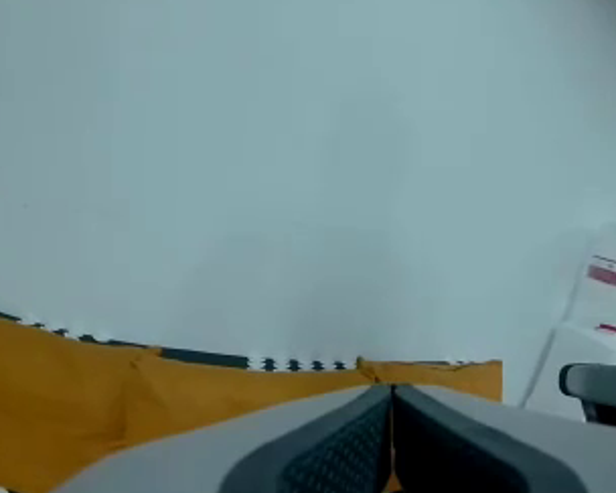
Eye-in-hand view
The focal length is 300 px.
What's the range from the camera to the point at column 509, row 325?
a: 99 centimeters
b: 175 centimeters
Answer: a
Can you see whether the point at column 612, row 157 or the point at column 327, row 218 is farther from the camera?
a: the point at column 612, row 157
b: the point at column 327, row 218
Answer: a
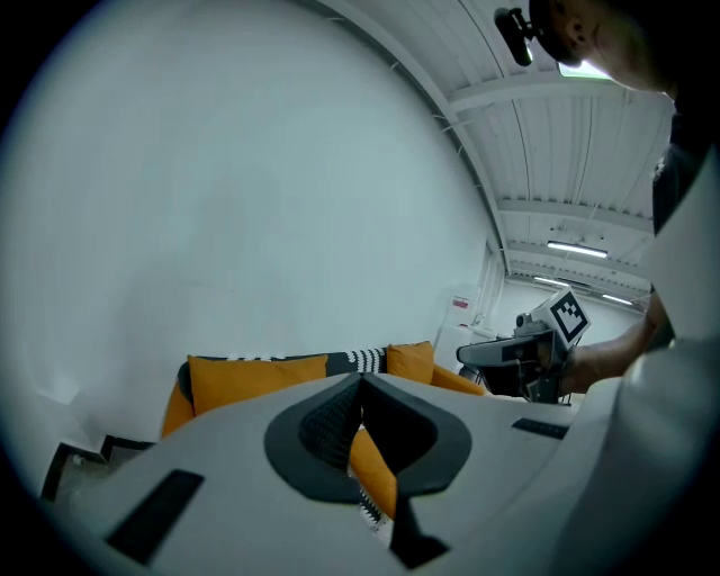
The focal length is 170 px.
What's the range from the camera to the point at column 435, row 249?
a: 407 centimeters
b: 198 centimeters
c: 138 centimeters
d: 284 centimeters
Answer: c
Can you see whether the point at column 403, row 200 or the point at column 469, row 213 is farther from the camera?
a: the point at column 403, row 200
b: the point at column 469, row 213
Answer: b
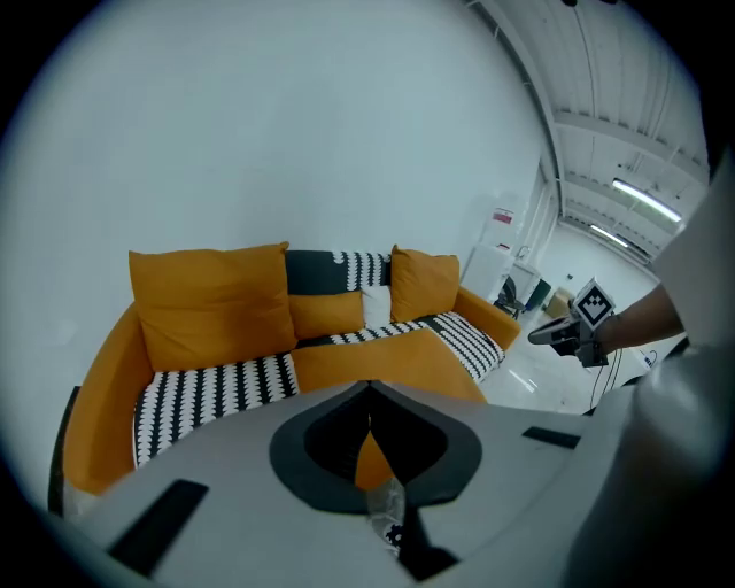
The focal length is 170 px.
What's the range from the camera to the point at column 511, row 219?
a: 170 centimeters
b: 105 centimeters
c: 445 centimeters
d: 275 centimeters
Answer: b
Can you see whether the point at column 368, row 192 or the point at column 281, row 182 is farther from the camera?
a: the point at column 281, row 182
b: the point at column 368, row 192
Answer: b
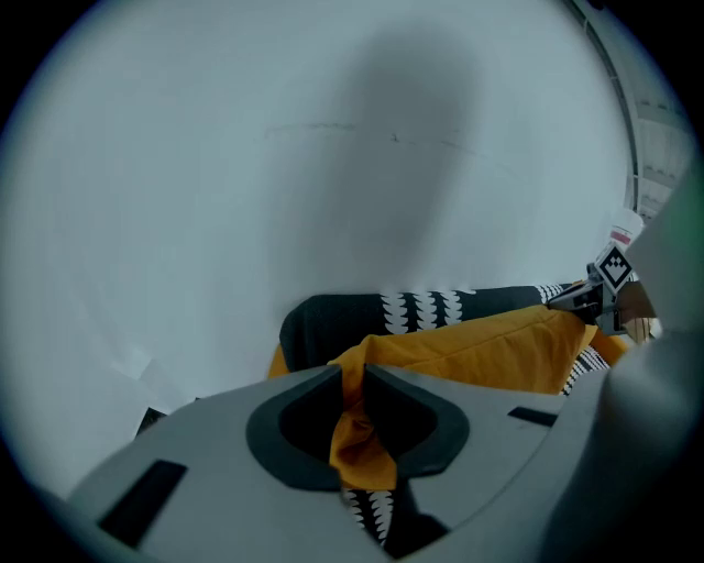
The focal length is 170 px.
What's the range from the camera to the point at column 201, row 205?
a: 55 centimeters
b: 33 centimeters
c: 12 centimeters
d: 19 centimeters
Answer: d
